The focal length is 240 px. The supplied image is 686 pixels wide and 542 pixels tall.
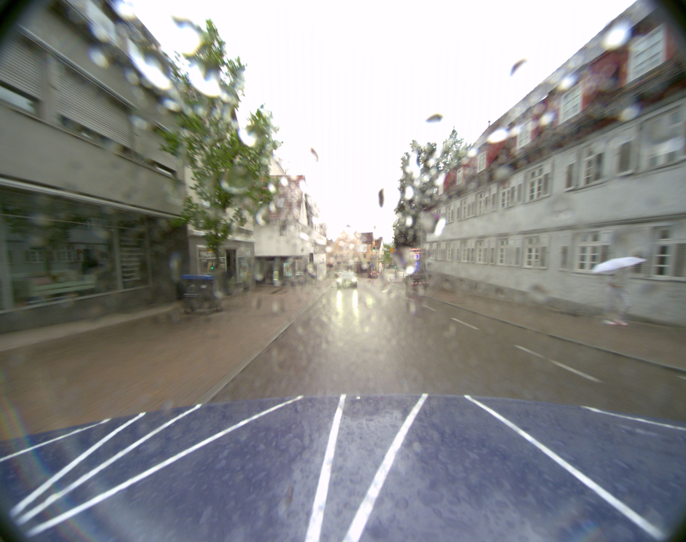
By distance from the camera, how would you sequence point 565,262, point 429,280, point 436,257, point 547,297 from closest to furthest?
point 565,262 < point 547,297 < point 436,257 < point 429,280

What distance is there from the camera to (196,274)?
1019 centimetres

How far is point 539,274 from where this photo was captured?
33.4ft

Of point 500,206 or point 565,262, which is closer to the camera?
point 565,262

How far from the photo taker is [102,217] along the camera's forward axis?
775 centimetres

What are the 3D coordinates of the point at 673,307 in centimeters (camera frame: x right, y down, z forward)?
(822, 84, 601)

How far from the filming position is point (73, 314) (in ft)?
22.3

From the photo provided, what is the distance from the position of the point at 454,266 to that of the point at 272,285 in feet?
48.2

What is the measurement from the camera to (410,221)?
27.2 m

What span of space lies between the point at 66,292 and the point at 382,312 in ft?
31.9

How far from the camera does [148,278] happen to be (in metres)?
9.33

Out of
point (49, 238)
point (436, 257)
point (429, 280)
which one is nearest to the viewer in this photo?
point (49, 238)

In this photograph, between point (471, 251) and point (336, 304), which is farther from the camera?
point (471, 251)

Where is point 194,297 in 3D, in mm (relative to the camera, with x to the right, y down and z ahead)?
(-4753, 759, 7634)

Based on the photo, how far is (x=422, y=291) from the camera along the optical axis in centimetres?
1906

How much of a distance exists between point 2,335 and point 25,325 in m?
0.41

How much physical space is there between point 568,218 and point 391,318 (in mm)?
7494

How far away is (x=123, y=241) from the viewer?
27.5ft

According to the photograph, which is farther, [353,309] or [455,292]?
[455,292]

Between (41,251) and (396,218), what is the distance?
29616 mm

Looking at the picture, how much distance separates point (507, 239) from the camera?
39.9 feet

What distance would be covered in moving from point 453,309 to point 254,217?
9.08 m

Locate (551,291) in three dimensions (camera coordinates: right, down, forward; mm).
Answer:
(8234, 711, 9549)
